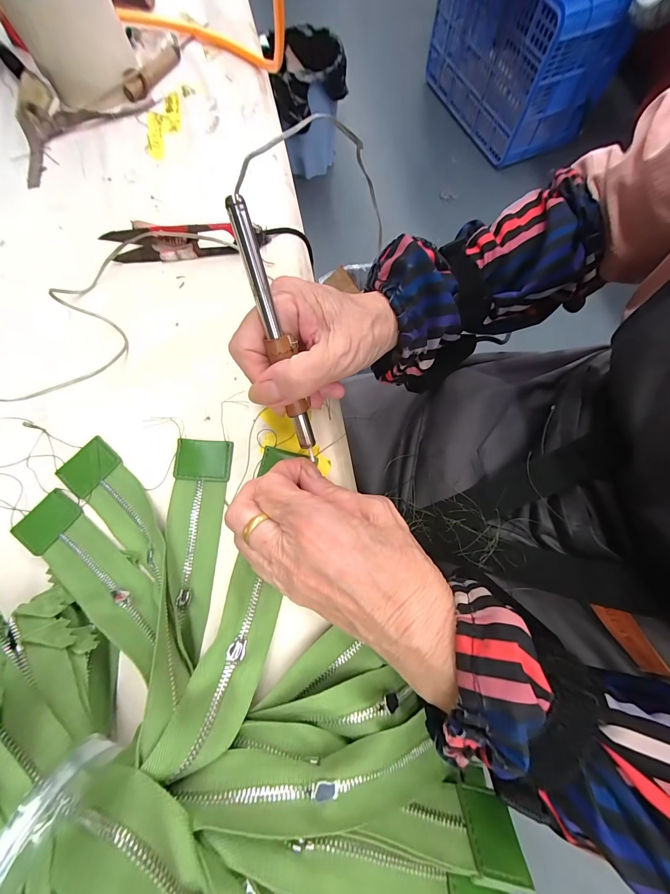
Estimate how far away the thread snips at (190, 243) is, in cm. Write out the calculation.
Edge pixels: (98, 239), (266, 233)
Actual size across the line of sight ≈ 12.7 cm
Size in the image = sqrt((266 - 98)^2 + (239 - 233)^2) = 168 px
Focal length ≈ 340 px
Depth = focal length * actual size / size in the image = 340 * 12.7 / 168 = 25.7 cm
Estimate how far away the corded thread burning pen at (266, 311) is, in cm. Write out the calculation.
Edge pixels: (239, 195), (313, 461)
Actual size across the line of sight ≈ 14.5 cm
Size in the image = sqrt((313 - 239)^2 + (461 - 195)^2) = 276 px
Depth = focal length * actual size / size in the image = 340 * 14.5 / 276 = 17.9 cm
